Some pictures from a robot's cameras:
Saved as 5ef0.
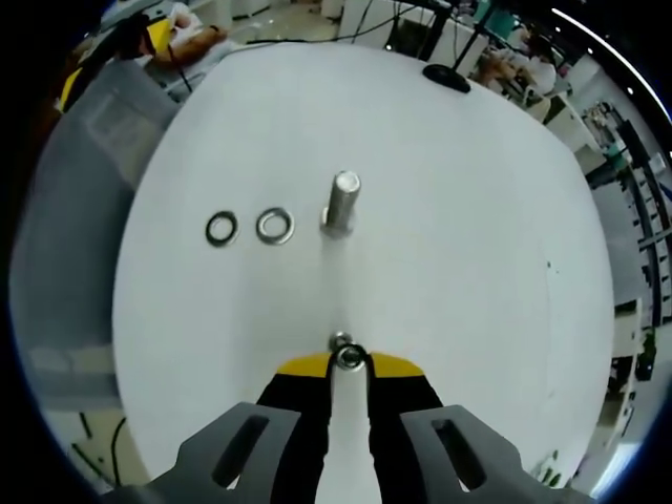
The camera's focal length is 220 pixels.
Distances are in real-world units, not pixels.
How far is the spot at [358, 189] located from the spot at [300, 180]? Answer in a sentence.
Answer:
The distance from the spot at [358, 189] to the spot at [300, 180] is 9.3 cm.
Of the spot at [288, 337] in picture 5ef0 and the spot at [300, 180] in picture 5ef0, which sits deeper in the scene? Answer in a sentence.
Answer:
Ranking the spot at [288, 337] in picture 5ef0 and the spot at [300, 180] in picture 5ef0 by depth, the farther comes out as the spot at [300, 180] in picture 5ef0.
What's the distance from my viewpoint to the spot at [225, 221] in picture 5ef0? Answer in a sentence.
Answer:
Relative to the camera, the spot at [225, 221] in picture 5ef0 sits at a depth of 18.7 cm.
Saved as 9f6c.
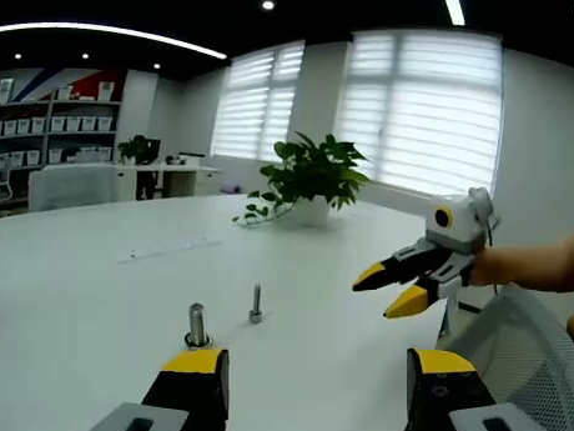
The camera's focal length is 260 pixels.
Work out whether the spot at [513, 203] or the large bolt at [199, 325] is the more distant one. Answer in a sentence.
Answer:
Depth comparison of the spot at [513, 203] and the large bolt at [199, 325]: the farther is the spot at [513, 203].
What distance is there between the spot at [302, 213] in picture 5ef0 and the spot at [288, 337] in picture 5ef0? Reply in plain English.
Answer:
Straight-line distance, the spot at [302, 213] in picture 5ef0 to the spot at [288, 337] in picture 5ef0: 10.9 cm.
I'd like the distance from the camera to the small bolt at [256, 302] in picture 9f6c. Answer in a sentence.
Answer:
The small bolt at [256, 302] in picture 9f6c sits 38.5 cm from the camera.
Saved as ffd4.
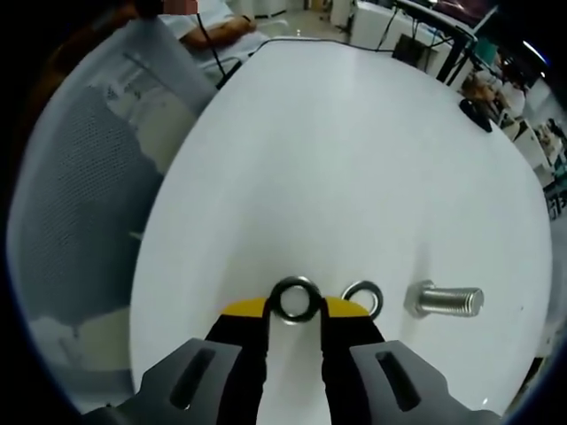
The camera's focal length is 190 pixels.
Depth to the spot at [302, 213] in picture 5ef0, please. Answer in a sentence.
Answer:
The scene depth at the spot at [302, 213] in picture 5ef0 is 19.9 cm.
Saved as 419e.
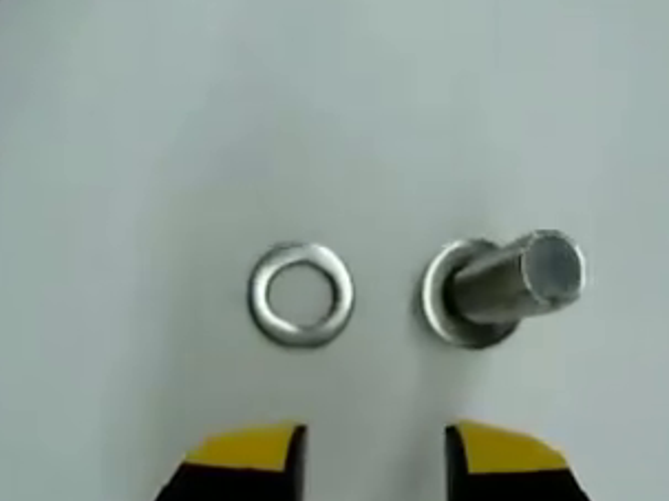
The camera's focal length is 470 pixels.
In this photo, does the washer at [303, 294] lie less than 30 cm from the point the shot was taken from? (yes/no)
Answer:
Yes.
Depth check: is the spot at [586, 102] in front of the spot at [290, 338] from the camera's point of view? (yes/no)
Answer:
No.
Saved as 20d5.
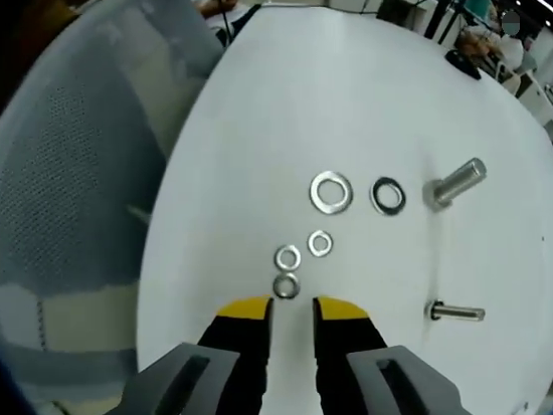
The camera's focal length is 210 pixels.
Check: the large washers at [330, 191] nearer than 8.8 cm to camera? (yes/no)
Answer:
No.
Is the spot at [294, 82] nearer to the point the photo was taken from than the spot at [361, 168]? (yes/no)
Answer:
No.
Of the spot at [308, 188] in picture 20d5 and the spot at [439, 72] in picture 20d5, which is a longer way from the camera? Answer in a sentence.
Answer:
From the camera's viewpoint, the farther of the spot at [308, 188] in picture 20d5 and the spot at [439, 72] in picture 20d5 is the spot at [439, 72] in picture 20d5.
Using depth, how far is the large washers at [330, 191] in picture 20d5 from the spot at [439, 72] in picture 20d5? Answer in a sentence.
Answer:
Going straight from the large washers at [330, 191] in picture 20d5 to the spot at [439, 72] in picture 20d5 covers 34.2 cm.
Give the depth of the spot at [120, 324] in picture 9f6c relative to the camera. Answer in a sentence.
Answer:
The spot at [120, 324] in picture 9f6c is at a depth of 30.0 cm.
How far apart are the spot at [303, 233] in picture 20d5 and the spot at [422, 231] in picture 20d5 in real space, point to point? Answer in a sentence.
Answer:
Between the spot at [303, 233] in picture 20d5 and the spot at [422, 231] in picture 20d5, the distance is 10.8 cm.
